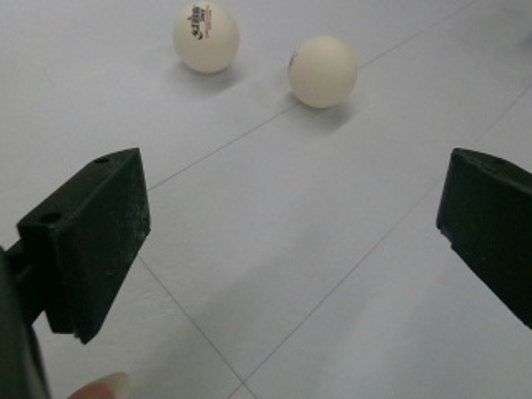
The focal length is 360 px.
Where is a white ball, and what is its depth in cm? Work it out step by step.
Location: (205, 29)
Endpoints: (173, 37), (238, 37)
Size in pixels = 238 - 173 = 65 px
Real size ~ 3.7 cm
Distance from the camera = focal length * real size / size in pixels = 360 * 3.7 / 65 = 20.5 cm
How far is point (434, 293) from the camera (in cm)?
15.8
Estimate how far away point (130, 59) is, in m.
0.229
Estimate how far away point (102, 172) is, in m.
0.083
